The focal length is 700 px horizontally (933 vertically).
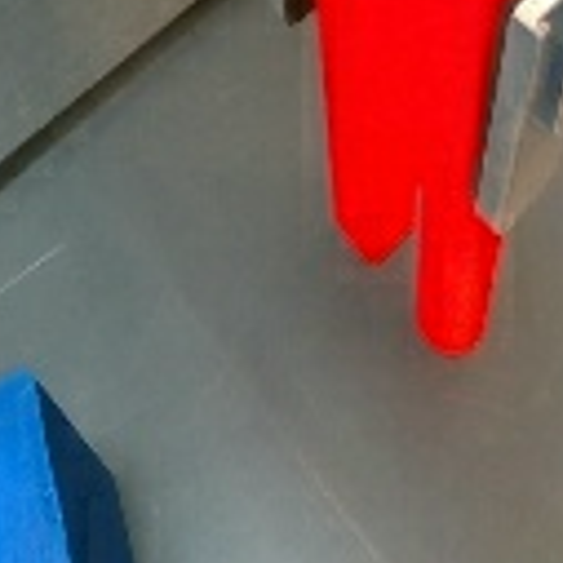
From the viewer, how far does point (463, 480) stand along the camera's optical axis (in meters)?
0.177

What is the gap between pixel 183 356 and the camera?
0.202 metres

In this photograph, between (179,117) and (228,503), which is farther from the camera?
(179,117)

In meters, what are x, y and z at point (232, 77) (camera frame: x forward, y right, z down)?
(0.241, -0.016, -0.053)

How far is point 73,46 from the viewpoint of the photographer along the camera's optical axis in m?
0.232

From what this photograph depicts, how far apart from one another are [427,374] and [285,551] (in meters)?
0.051

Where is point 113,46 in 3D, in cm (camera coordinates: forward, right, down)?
(23.7, -5.6, -5.9)

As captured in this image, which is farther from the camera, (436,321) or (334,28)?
(436,321)

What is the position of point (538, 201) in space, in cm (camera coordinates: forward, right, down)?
(20.5, 7.9, -1.8)

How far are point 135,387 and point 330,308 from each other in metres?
0.057

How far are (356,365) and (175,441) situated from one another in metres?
0.051

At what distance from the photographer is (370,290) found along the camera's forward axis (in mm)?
202

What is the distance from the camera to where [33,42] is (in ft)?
0.746

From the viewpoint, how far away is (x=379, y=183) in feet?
0.539

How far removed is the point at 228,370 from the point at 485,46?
11.0 centimetres

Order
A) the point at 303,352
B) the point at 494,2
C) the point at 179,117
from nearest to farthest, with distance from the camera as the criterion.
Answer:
the point at 494,2, the point at 303,352, the point at 179,117

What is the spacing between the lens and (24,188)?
0.234m

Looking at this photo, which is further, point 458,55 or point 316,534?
point 316,534

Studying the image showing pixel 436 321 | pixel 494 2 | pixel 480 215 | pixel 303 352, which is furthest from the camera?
pixel 303 352

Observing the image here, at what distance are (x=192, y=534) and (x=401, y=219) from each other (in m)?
0.080

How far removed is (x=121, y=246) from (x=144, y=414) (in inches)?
1.72

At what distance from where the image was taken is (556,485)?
17.3 centimetres

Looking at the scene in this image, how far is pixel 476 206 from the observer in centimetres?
13.1
